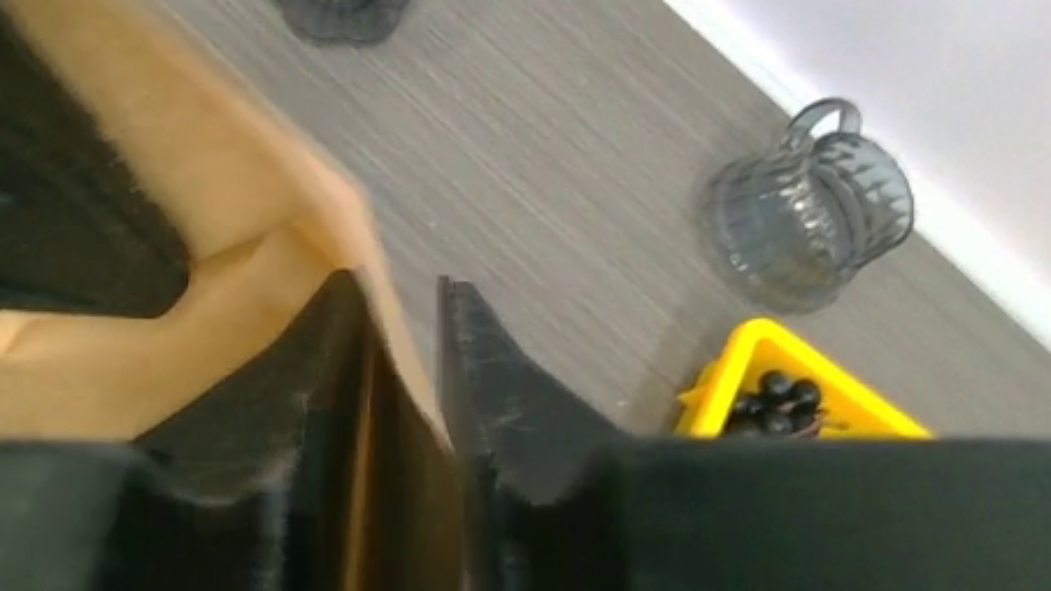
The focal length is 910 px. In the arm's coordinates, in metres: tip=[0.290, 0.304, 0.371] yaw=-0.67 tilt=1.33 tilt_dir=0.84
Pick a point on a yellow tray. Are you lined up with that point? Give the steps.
Yellow tray: at (761, 345)
Going straight down, the gripper lands at: (228, 515)
Gap right in the picture ≈ 0.287 m
Gap up in the picture ≈ 0.096 m
Picture right, in the arm's axes = (cos(yaw), sin(yaw)) = (cos(-0.67), sin(-0.67)) = (0.784, -0.621)
Picture up, in the arm's axes = (-sin(yaw), cos(yaw)) = (0.621, 0.784)
Move = gap right * picture right + gap up * picture up = 0.287 * (0.784, -0.621) + 0.096 * (0.621, 0.784) = (0.285, -0.103) m
Target = tip + move = (0.290, 0.304) + (0.285, -0.103) = (0.575, 0.201) m
Length of the move = sqrt(0.285^2 + (-0.103)^2) = 0.303 m
Lined up (within 0.02 m)? 0.303 >= 0.02, so no
